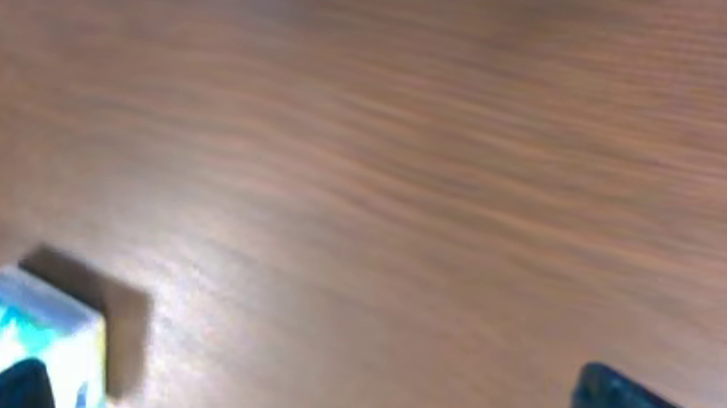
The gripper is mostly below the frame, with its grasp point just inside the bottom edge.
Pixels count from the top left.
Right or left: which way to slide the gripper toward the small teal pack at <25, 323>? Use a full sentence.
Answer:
With respect to the fingers, the small teal pack at <25, 323> is located on the left.
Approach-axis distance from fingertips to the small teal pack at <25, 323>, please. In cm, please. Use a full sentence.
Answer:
Depth-wise, along the approach, the small teal pack at <25, 323> lies in front of the fingers by 13.3cm.
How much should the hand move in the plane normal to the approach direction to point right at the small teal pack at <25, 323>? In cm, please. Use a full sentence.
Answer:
The alignment correction needed for the small teal pack at <25, 323> in the gripper's own frame is 12.6cm to the left and 9.3cm down.
